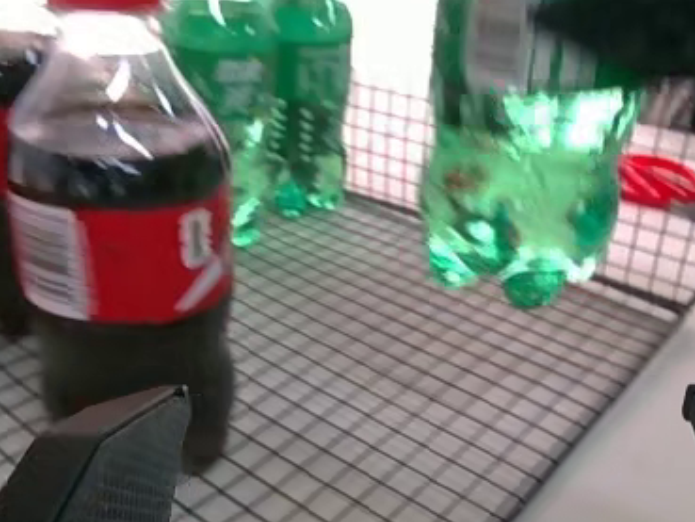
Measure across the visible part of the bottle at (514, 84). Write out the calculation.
Physical size ≈ 5.4 cm
Edges: (431, 74), (641, 100)
Apparent size = √((641 − 431)² + (100 − 74)²) = 212 px
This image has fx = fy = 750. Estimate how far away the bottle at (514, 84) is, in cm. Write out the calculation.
Depth = focal length × physical size ÷ apparent size = 750 × 5.4 ÷ 212 = 19.1 cm
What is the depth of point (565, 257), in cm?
21.5
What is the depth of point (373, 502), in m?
0.243
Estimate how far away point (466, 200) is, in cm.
21.0
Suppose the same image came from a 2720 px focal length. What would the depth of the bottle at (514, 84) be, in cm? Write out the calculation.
Depth = focal length × physical size ÷ apparent size = 2720 × 5.4 ÷ 212 = 69.3 cm
